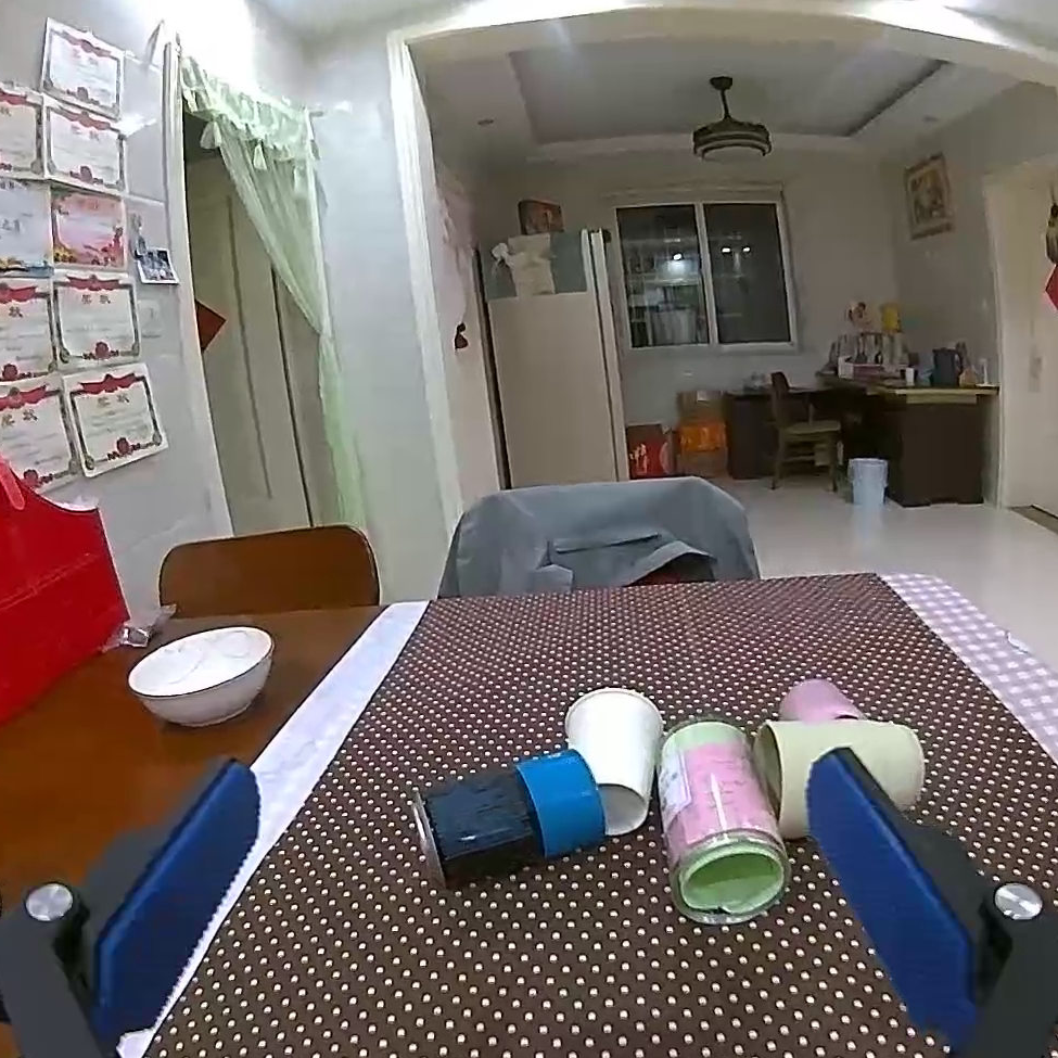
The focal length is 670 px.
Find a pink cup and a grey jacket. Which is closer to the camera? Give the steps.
Pink cup: pixel (818, 700), depth ≈ 45.1 cm
Grey jacket: pixel (597, 532), depth ≈ 110.0 cm
Comparison: 45.1 < 110.0
Answer: pink cup
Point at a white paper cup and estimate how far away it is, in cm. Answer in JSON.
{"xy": [615, 750], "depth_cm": 43.4}
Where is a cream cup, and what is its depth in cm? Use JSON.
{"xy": [882, 752], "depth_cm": 36.2}
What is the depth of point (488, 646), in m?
0.753
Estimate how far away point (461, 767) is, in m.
0.529
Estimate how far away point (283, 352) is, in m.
2.301
